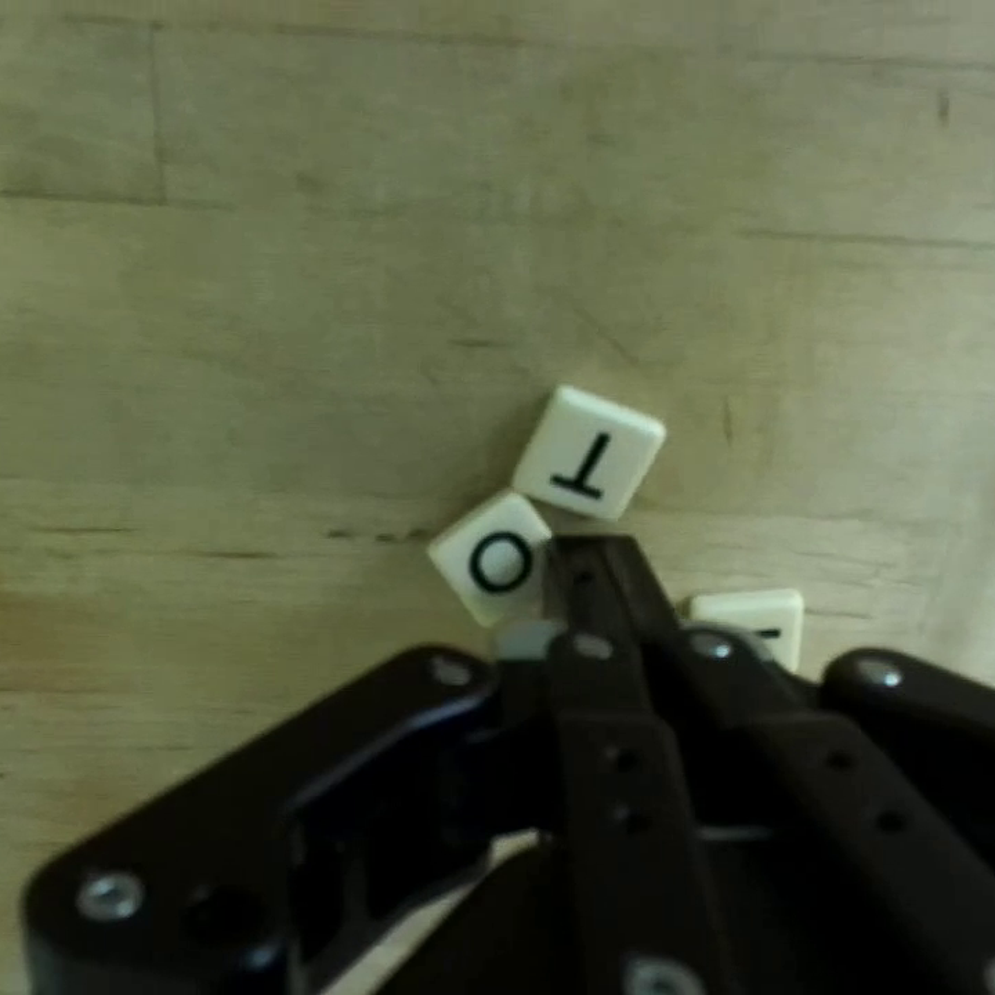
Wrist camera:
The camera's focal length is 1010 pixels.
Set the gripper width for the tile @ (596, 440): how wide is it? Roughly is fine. Just about 0.02 m.
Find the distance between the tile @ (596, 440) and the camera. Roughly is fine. 0.16 m from the camera.
